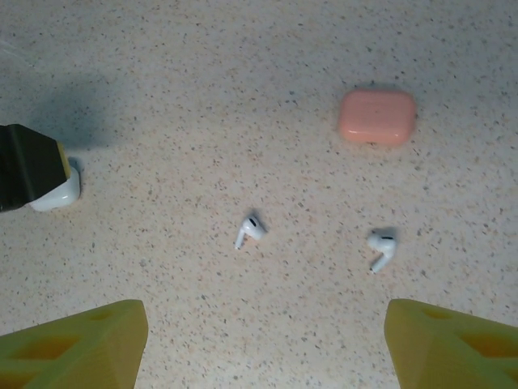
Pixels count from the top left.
Seen from the wrist camera, the pink case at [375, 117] is offset from the fingertips by 9.0 cm to the right.
Along the gripper's pointing direction, the pink case lies ahead of the fingertips by 18.8 cm.
For pointing at the pink case, the required shift in the wrist image is up.
